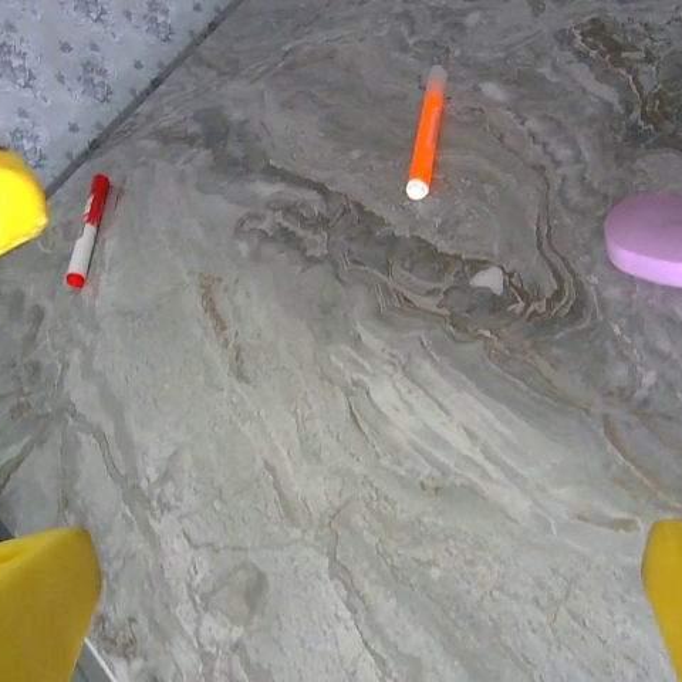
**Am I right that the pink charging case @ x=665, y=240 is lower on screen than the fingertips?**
no

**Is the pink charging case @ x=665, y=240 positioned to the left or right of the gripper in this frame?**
right

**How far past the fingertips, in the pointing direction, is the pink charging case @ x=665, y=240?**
roughly 0.193 m

